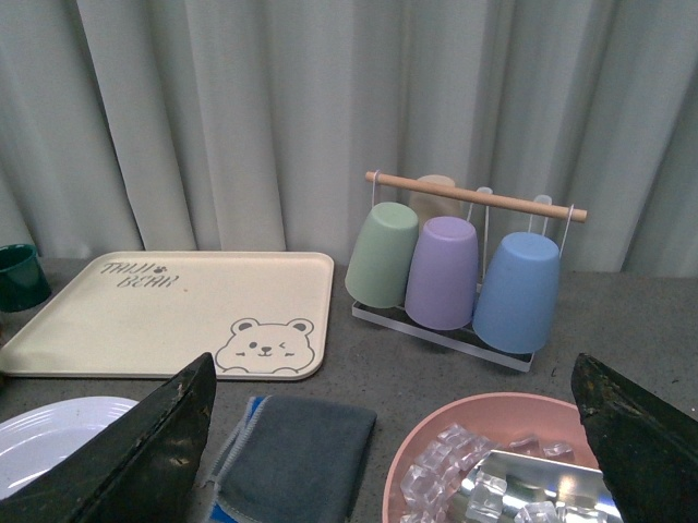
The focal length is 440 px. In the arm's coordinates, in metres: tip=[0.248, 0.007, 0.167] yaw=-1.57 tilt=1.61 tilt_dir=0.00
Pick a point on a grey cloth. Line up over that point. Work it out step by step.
Grey cloth: pixel (289, 467)
Where the gripper would land: below the picture
Offset right in the picture ≈ -0.066 m
Offset up in the picture ≈ 0.168 m
Picture right, in the arm's axes = (cos(yaw), sin(yaw)) = (cos(-1.57), sin(-1.57)) = (0.001, -1.000)
Picture up, in the arm's axes = (-sin(yaw), cos(yaw)) = (1.000, 0.001)
Move = offset right × picture right + offset up × picture up = -0.066 × (0.001, -1.000) + 0.168 × (1.000, 0.001) = (0.168, 0.066) m
New position = tip + move = (0.248, 0.007) + (0.168, 0.066) = (0.416, 0.073) m
Length of the move = √(0.168² + 0.066²) = 0.180 m
Lined up to begin with (within 0.02 m)? 0.180 ≥ 0.02, so no
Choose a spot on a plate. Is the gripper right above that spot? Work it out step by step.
Plate: pixel (45, 435)
Where the gripper would land: below the picture
Offset right in the picture ≈ -0.291 m
Offset up in the picture ≈ 0.197 m
Picture right, in the arm's axes = (cos(yaw), sin(yaw)) = (cos(-1.57), sin(-1.57)) = (0.001, -1.000)
Picture up, in the arm's axes = (-sin(yaw), cos(yaw)) = (1.000, 0.001)
Move = offset right × picture right + offset up × picture up = -0.291 × (0.001, -1.000) + 0.197 × (1.000, 0.001) = (0.197, 0.291) m
New position = tip + move = (0.248, 0.007) + (0.197, 0.291) = (0.445, 0.298) m
Length of the move = √(0.197² + 0.291²) = 0.351 m
Lined up (within 0.02 m)? 0.351 ≥ 0.02, so no
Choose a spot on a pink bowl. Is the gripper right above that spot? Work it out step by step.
Pink bowl: pixel (505, 416)
Where the gripper would land: below the picture
Offset right in the picture ≈ 0.106 m
Offset up in the picture ≈ 0.163 m
Picture right, in the arm's axes = (cos(yaw), sin(yaw)) = (cos(-1.57), sin(-1.57)) = (0.001, -1.000)
Picture up, in the arm's axes = (-sin(yaw), cos(yaw)) = (1.000, 0.001)
Move = offset right × picture right + offset up × picture up = 0.106 × (0.001, -1.000) + 0.163 × (1.000, 0.001) = (0.163, -0.106) m
New position = tip + move = (0.248, 0.007) + (0.163, -0.106) = (0.411, -0.099) m
Length of the move = √(0.163² + (-0.106)²) = 0.194 m
Lined up (within 0.02 m)? 0.194 ≥ 0.02, so no
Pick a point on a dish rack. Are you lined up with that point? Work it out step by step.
Dish rack: pixel (461, 340)
Where the gripper would land: below the picture
Offset right in the picture ≈ 0.116 m
Offset up in the picture ≈ 0.329 m
Picture right, in the arm's axes = (cos(yaw), sin(yaw)) = (cos(-1.57), sin(-1.57)) = (0.001, -1.000)
Picture up, in the arm's axes = (-sin(yaw), cos(yaw)) = (1.000, 0.001)
Move = offset right × picture right + offset up × picture up = 0.116 × (0.001, -1.000) + 0.329 × (1.000, 0.001) = (0.329, -0.116) m
New position = tip + move = (0.248, 0.007) + (0.329, -0.116) = (0.577, -0.109) m
Length of the move = √(0.329² + (-0.116)²) = 0.349 m
Lined up (within 0.02 m)? 0.349 ≥ 0.02, so no
